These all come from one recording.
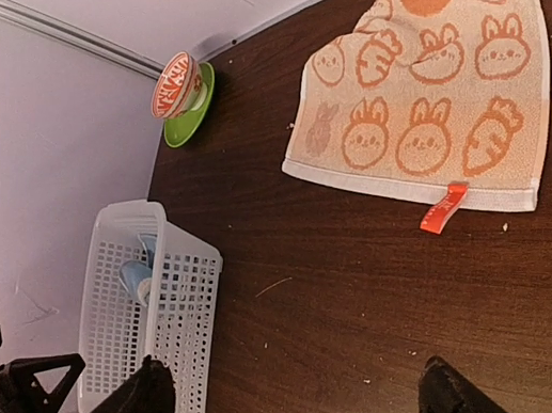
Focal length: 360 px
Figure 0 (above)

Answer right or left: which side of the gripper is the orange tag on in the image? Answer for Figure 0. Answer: right
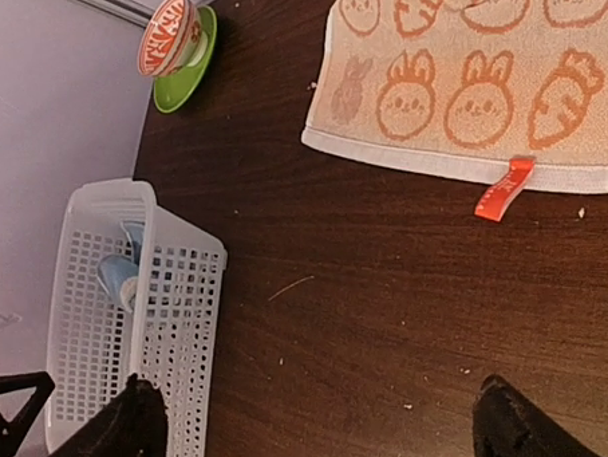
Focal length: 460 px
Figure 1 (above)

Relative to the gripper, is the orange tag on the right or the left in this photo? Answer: right
